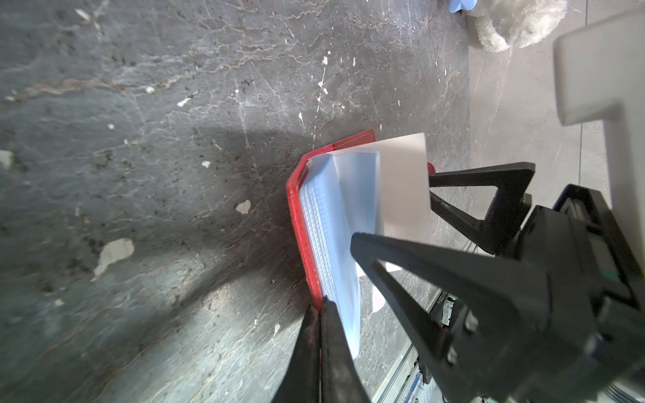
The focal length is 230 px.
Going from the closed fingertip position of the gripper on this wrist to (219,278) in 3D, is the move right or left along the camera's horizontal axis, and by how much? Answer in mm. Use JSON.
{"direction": "left", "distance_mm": 48}

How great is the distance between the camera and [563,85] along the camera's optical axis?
3.99 inches

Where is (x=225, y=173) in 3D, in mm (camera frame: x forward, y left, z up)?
(110, 47, 8)

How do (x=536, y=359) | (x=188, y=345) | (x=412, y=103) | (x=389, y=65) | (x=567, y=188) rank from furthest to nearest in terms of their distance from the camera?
(x=412, y=103), (x=389, y=65), (x=567, y=188), (x=188, y=345), (x=536, y=359)

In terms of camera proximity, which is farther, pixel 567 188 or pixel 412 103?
pixel 412 103

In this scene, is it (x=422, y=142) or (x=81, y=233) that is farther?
(x=422, y=142)

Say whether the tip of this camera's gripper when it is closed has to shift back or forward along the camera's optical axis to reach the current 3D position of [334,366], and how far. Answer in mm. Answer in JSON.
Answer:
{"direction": "back", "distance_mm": 35}

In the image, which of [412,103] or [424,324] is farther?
[412,103]

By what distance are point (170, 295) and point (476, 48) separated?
675 millimetres

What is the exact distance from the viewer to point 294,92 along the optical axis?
14.2 cm

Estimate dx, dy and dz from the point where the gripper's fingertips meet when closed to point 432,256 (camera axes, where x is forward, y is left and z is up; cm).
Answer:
(0.1, -4.7, 2.5)

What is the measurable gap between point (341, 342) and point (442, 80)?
1.331ft

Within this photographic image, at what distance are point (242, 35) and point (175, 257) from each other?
0.345 feet

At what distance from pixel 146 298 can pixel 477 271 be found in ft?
0.41

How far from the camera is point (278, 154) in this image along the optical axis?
133 mm

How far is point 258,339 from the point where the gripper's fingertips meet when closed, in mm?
52

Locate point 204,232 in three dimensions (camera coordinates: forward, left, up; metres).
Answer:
(0.103, 0.054, -0.018)

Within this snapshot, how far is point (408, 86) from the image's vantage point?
26.6 cm

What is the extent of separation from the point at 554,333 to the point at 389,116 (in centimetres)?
20.0

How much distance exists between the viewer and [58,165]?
0.07 m

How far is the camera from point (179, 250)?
95 mm

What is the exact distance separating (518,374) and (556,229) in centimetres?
5.8

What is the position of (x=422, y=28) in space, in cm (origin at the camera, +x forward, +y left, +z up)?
(29.6, -13.2, 20.0)

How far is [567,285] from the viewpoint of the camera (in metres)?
0.07

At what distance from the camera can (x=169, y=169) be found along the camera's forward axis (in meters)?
0.09

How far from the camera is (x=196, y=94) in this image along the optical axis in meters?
0.10

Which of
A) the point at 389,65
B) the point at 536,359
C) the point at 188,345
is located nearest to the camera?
the point at 536,359
